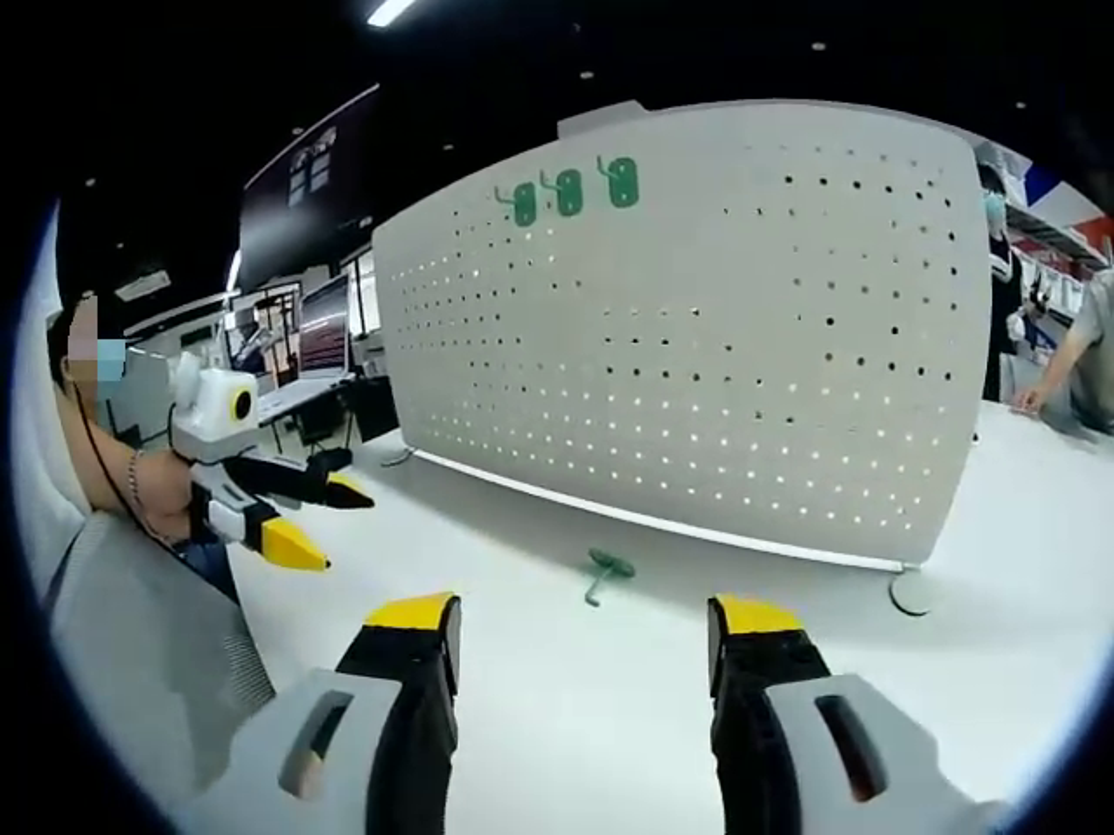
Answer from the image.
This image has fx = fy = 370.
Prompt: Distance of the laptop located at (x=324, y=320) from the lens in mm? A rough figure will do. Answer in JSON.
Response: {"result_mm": 739}

